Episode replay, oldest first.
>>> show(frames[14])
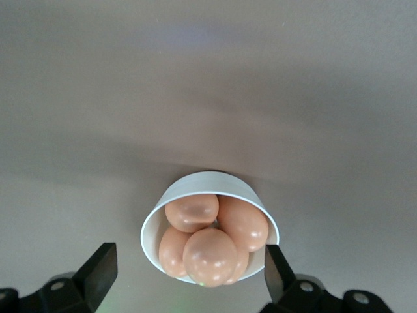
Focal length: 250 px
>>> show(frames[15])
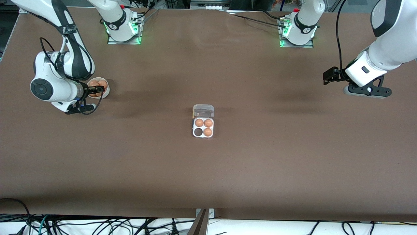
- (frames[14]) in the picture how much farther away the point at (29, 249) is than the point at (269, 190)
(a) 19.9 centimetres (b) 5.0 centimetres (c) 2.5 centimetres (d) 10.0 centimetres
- b
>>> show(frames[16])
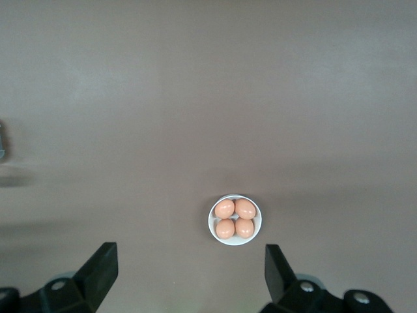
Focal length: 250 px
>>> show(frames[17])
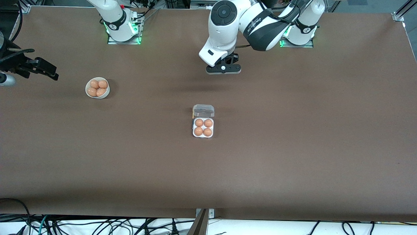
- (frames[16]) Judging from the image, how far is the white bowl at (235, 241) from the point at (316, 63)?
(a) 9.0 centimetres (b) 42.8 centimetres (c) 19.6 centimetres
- b
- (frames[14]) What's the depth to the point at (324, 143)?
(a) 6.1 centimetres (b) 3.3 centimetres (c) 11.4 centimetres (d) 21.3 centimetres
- d
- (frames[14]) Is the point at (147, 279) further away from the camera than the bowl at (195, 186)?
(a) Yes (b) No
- a
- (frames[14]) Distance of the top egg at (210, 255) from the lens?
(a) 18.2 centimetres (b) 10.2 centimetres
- a
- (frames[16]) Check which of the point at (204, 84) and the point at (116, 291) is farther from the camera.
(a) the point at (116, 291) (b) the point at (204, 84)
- a
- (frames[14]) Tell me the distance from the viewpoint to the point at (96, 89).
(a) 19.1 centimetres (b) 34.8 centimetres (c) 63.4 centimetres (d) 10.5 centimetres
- a
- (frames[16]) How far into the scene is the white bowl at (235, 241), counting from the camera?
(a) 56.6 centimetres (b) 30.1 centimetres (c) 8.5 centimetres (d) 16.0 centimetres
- a
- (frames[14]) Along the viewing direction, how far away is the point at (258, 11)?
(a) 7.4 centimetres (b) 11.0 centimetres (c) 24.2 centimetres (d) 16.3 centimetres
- d
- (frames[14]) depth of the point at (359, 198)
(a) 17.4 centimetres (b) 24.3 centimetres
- b
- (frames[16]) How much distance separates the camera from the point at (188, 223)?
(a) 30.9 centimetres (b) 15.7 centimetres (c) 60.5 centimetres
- c
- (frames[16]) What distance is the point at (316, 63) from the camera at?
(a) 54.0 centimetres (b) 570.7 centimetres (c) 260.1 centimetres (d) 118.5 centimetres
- a
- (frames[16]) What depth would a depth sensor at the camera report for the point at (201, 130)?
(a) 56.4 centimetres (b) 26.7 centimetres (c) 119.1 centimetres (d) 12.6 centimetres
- a
